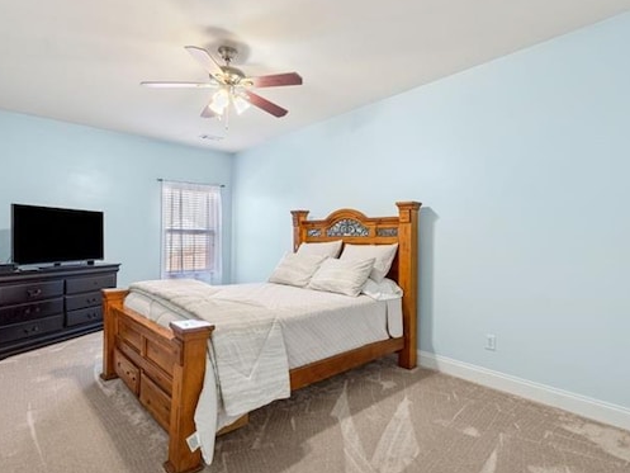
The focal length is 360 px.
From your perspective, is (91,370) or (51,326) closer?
(91,370)

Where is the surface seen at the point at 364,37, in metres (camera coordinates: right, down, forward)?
(0.35, -1.43, 2.66)

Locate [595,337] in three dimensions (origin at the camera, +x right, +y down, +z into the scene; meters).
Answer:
(1.88, 0.68, 2.46)

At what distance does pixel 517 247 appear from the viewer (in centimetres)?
283

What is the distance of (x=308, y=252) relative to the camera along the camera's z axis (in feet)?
12.8

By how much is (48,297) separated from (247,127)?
2990 millimetres

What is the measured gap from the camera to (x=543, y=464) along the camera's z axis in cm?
192

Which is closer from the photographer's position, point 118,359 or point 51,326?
point 118,359

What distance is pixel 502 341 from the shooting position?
9.47 ft

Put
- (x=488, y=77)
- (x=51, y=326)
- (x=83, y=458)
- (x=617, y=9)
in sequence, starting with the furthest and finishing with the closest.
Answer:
(x=51, y=326) → (x=488, y=77) → (x=617, y=9) → (x=83, y=458)

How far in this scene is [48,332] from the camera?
3.79 meters

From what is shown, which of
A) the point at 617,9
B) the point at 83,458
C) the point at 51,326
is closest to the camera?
the point at 83,458

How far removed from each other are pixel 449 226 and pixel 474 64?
1.35 meters

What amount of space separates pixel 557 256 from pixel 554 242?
101 millimetres

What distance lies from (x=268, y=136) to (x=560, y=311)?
13.3 ft

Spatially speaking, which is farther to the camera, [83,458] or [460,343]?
[460,343]

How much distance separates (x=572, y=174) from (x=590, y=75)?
67cm

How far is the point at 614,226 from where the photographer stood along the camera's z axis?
2.40 meters

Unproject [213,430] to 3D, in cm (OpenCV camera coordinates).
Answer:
(-49, 94, 175)

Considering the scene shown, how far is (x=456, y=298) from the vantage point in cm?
318

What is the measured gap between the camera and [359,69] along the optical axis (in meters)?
3.14

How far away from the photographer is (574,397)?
2.51 meters

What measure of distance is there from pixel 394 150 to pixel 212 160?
11.1ft
